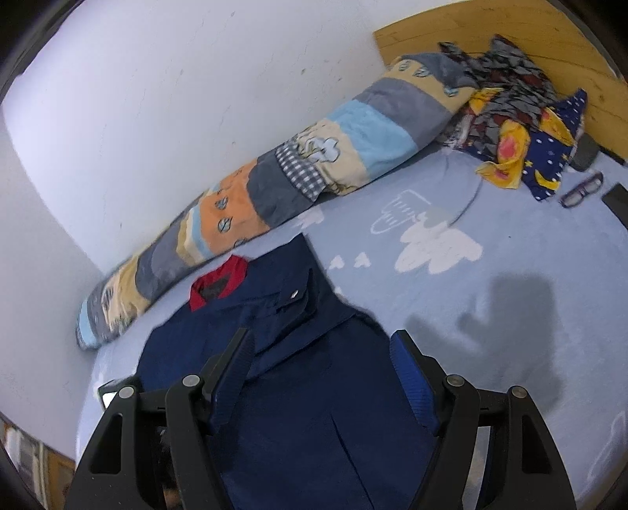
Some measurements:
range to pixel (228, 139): 35.1 inches
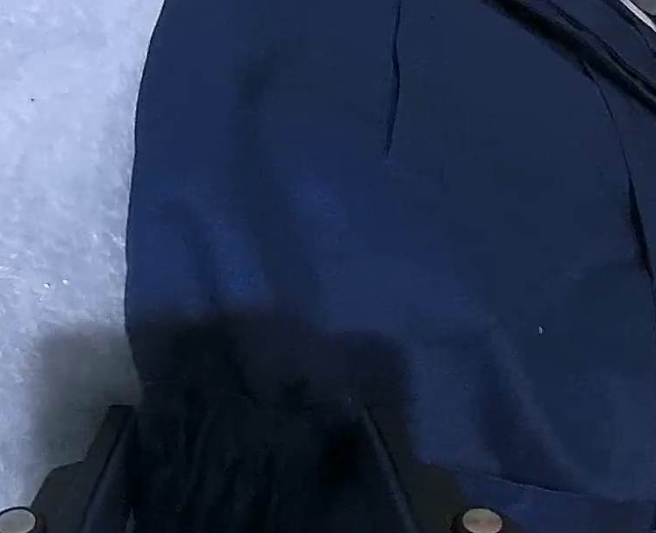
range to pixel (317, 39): 6.9 inches
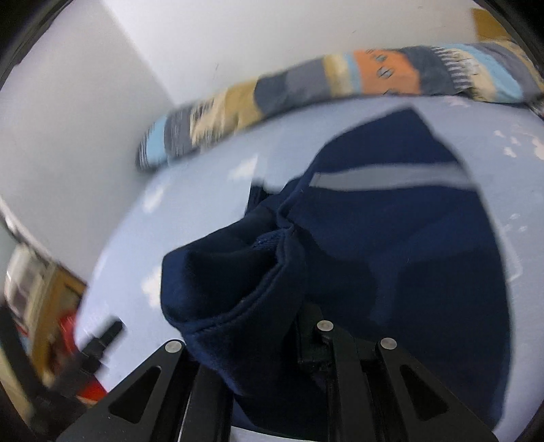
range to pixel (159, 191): 25.0 inches
